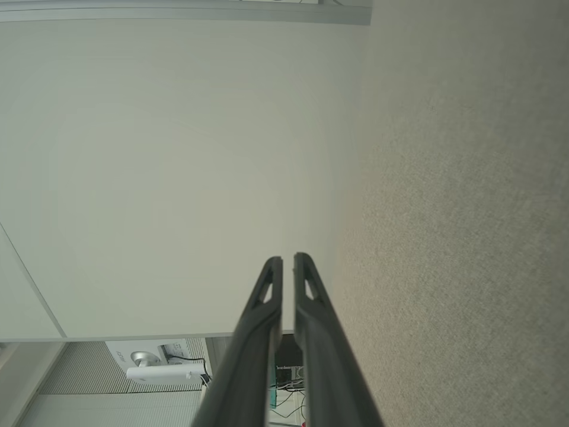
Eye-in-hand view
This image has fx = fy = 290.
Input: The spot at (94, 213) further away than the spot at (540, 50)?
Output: yes
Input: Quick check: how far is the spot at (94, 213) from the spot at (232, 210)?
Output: 15.4 inches
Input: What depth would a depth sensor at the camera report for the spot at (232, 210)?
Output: 32.4 inches
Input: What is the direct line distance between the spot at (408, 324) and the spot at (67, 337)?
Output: 47.2 inches
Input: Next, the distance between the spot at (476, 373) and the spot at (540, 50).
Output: 7.2 inches
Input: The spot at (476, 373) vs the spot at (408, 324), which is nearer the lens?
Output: the spot at (476, 373)
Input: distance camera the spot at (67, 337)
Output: 38.9 inches
